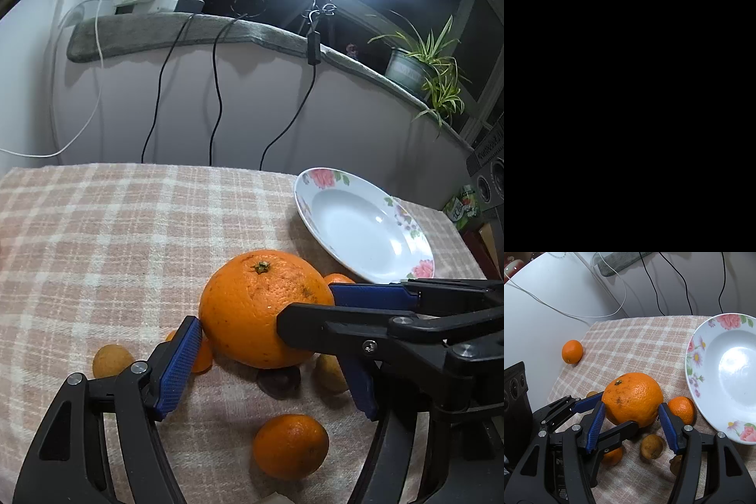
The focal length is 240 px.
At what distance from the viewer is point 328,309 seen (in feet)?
0.258

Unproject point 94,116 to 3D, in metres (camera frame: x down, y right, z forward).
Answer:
(-0.242, -0.289, 0.308)

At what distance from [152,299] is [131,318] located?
0.066 feet

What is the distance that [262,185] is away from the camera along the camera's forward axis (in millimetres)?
265

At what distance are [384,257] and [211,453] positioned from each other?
24.0 centimetres

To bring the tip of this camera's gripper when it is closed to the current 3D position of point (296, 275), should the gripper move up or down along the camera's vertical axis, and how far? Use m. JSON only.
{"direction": "up", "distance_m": 0.027}

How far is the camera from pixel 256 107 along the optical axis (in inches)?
14.81

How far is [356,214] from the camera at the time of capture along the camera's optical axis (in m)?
0.265

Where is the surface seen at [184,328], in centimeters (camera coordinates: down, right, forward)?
(3.4, -3.1, 9.9)

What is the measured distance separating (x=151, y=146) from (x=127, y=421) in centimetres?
45.3

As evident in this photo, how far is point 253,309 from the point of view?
3.91 inches

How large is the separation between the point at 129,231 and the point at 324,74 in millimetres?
410

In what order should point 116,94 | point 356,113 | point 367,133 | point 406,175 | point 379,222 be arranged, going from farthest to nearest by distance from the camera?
point 406,175 → point 367,133 → point 356,113 → point 116,94 → point 379,222

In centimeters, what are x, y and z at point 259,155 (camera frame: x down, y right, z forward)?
(-19.7, 1.3, 45.9)

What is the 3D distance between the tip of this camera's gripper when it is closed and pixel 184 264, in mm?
78

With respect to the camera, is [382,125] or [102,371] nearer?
[102,371]

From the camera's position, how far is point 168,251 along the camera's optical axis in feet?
0.574

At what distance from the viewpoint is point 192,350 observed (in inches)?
3.86

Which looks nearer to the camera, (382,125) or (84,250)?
(84,250)

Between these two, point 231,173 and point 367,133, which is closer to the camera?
point 231,173

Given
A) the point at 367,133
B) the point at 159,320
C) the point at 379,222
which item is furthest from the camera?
the point at 367,133

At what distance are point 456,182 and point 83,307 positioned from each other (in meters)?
0.997

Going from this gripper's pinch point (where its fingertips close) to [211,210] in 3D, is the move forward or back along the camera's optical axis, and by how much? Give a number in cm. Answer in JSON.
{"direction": "forward", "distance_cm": 8.7}

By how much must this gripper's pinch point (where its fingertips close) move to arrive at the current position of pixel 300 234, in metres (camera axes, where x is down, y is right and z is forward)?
(-0.055, 0.039, 0.096)

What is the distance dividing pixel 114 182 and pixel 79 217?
2.24 inches

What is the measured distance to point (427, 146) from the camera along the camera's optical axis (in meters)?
0.472

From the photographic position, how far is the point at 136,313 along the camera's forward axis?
5.43 inches
